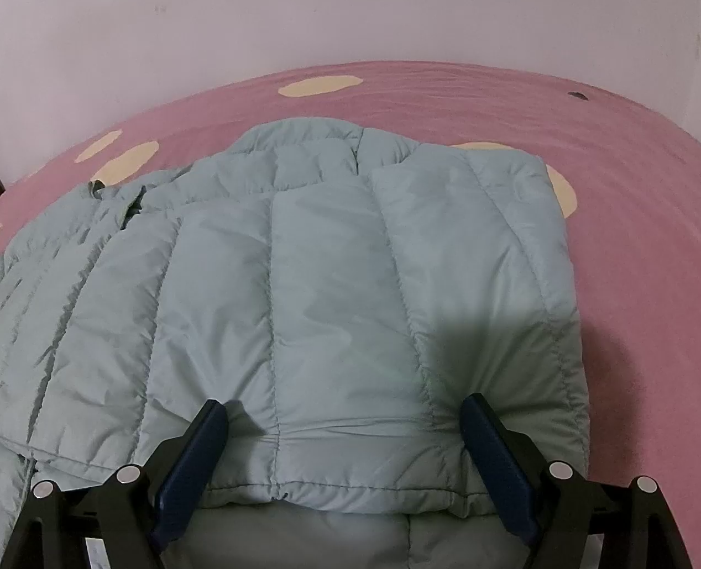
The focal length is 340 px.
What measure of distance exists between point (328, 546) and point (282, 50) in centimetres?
64.4

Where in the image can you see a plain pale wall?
(285,16)

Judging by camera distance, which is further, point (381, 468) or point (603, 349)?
point (603, 349)

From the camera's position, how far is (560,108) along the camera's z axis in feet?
1.093

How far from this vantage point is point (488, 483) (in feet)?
0.233

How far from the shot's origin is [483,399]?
0.090 m

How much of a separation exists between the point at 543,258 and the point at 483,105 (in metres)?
0.283

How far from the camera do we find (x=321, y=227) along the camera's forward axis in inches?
5.78

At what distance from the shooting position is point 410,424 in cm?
9.1

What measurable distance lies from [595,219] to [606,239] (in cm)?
2.0

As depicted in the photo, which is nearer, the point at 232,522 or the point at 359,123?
the point at 232,522

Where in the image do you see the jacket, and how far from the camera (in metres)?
[285, 276], 0.131 metres

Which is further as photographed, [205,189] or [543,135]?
[543,135]

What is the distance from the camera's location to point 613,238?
166 millimetres

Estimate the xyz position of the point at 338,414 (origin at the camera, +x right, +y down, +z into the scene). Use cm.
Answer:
(-0.3, 3.7, 9.4)

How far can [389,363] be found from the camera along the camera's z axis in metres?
0.102

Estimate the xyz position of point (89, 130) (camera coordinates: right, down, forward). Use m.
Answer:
(-0.595, -0.374, 0.559)

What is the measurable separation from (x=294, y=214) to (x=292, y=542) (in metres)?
0.132

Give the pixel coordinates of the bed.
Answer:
(644, 276)

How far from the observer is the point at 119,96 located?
0.516 metres
